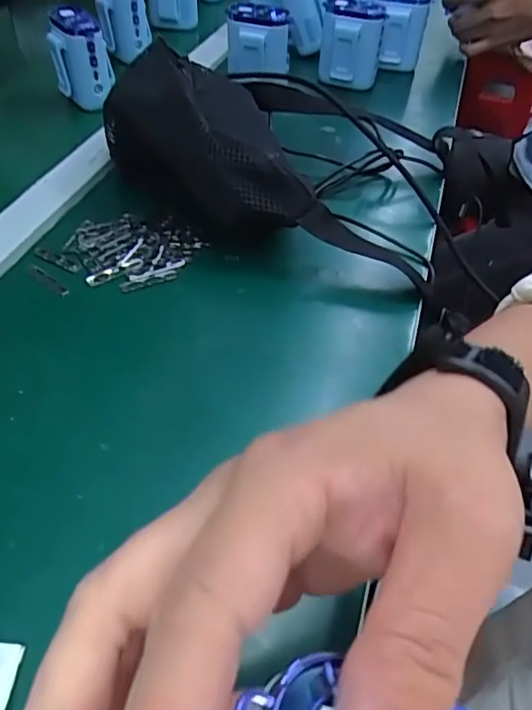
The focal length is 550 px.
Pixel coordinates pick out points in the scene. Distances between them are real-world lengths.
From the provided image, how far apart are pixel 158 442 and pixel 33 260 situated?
19.6 cm

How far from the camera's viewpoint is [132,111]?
1.410 feet

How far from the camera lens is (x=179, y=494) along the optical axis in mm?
286

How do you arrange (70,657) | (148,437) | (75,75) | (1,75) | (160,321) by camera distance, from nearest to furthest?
(70,657)
(148,437)
(160,321)
(75,75)
(1,75)

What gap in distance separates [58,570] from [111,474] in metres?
0.05

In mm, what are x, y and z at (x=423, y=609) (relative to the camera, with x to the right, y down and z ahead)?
(31, 50, 107)

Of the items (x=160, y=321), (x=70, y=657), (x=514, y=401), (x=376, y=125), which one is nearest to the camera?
(x=70, y=657)

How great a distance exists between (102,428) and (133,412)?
1.9cm

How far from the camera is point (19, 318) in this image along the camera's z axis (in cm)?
37.0

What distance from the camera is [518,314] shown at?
30.8 centimetres

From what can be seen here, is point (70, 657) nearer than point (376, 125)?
Yes

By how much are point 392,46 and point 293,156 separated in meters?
0.24

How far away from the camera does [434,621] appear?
0.348ft

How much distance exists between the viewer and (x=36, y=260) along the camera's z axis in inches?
16.23

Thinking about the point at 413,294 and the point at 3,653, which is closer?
the point at 3,653

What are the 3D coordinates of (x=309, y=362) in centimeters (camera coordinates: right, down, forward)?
(2.8, 0.5, 35.6)

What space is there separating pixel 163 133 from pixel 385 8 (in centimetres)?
37.6

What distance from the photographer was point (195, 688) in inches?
3.66

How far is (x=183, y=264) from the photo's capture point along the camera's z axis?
41.4 cm

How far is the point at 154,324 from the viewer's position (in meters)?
0.37

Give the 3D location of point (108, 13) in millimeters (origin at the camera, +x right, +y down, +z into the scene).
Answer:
(-189, -411, 661)

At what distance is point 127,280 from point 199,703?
0.34 metres
